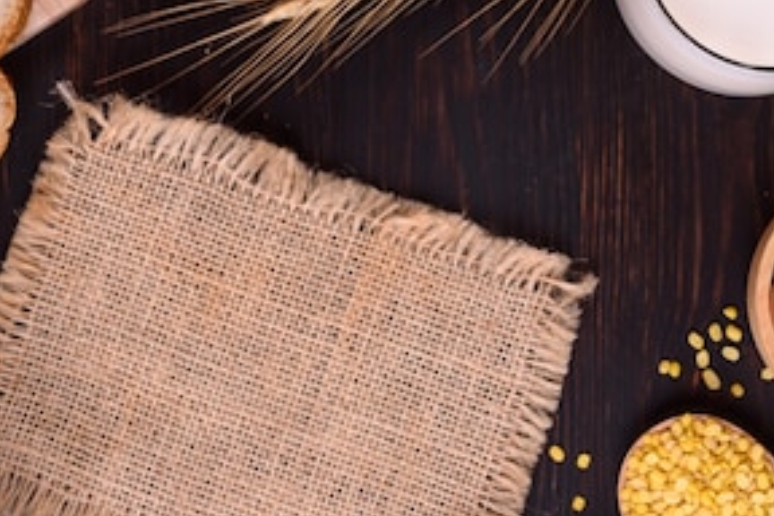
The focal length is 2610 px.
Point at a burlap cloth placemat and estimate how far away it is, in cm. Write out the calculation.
Pixel: (264, 382)
Opposite edges: (1, 280), (528, 485)
Size in pixels = √((528 − 1)² + (485 − 280)²) = 565 px
Real size ≈ 18.1 cm
Distance = focal length × real size / size in pixels = 2610 × 18.1 / 565 = 83.6 cm
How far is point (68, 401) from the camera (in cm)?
83.3
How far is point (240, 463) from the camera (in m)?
0.836
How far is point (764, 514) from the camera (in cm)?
81.9
